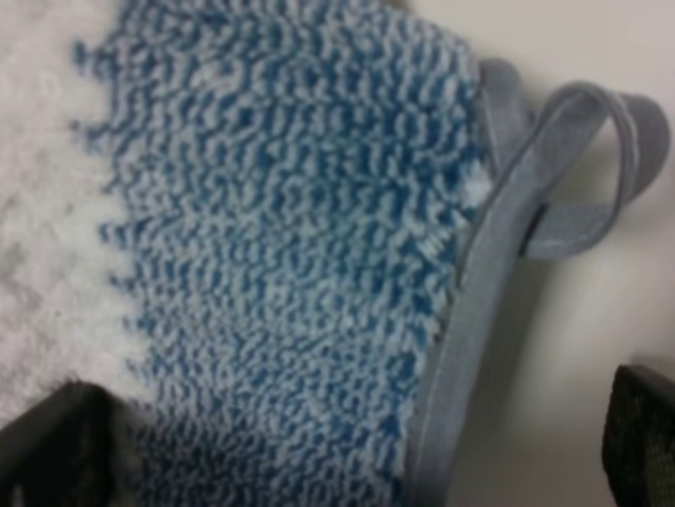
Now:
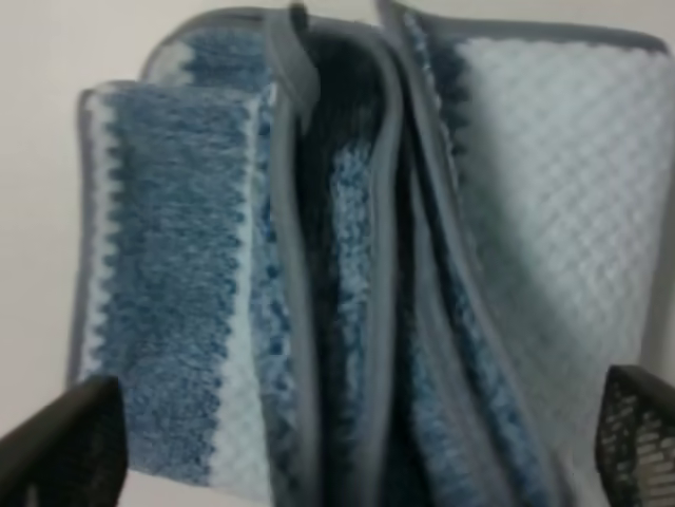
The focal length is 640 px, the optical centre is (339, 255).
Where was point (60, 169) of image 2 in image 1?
out of view
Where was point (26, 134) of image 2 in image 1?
out of view
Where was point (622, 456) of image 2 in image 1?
on the gripper
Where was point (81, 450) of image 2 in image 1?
on the gripper
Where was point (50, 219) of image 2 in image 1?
out of view
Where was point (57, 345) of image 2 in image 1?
out of view
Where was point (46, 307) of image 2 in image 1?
out of view
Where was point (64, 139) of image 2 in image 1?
out of view
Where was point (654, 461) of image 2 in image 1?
on the gripper
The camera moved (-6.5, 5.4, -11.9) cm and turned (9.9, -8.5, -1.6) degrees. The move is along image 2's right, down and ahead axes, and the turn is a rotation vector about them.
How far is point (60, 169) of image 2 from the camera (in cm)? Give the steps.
Same point in image 1: out of view, so can't triangulate
Depth by eye ~ 27.2 cm
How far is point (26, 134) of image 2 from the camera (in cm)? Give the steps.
Same point in image 1: out of view, so can't triangulate
Depth by eye ~ 27.2 cm
